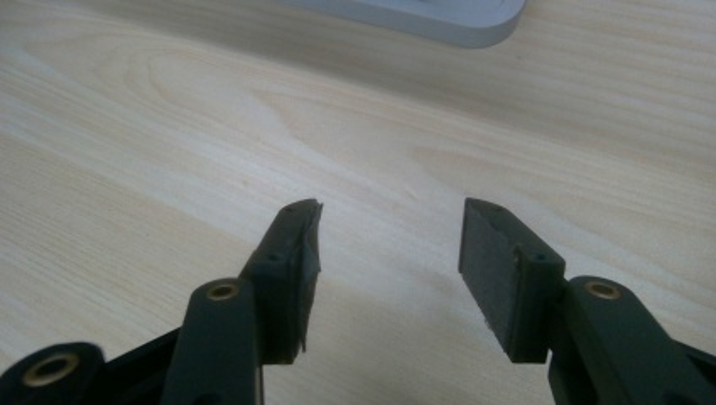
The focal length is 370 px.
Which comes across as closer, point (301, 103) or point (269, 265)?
point (269, 265)

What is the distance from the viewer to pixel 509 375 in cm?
12.7

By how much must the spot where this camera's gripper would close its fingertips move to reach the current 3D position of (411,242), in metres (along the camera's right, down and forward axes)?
(0.013, 0.009, 0.036)

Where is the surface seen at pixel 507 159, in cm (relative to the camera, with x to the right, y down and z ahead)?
(6.4, -1.9, 15.7)

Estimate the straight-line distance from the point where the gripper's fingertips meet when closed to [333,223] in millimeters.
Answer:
46

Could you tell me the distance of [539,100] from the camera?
6.52 inches

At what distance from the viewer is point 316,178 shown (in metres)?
0.16

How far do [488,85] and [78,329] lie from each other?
207mm

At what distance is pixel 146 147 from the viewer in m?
0.18

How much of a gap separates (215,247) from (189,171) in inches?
1.62

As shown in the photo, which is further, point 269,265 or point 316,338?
point 316,338

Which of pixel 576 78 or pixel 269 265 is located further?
pixel 576 78

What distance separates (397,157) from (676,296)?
0.376 feet

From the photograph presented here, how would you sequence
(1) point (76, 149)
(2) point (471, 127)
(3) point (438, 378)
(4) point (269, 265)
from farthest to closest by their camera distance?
(1) point (76, 149) > (2) point (471, 127) > (3) point (438, 378) > (4) point (269, 265)

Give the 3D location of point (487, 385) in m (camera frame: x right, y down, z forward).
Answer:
(0.045, 0.063, 0.126)

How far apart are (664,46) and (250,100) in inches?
7.76

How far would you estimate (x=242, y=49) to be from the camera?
19.6 cm

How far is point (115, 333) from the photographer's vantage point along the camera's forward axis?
0.483ft

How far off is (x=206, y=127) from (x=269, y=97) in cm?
3.4

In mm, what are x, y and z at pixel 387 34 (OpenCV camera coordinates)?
(16, -87, 189)

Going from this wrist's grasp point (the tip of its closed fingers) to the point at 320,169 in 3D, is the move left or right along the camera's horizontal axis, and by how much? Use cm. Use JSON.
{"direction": "left", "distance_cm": 2.5}

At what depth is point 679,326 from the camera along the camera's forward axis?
12.7 cm

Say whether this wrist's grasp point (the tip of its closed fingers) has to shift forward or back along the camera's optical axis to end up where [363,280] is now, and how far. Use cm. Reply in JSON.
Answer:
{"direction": "forward", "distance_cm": 3.2}

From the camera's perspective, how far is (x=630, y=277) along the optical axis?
0.13 metres

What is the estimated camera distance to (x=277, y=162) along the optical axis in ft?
0.55

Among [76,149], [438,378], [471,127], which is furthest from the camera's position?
[76,149]
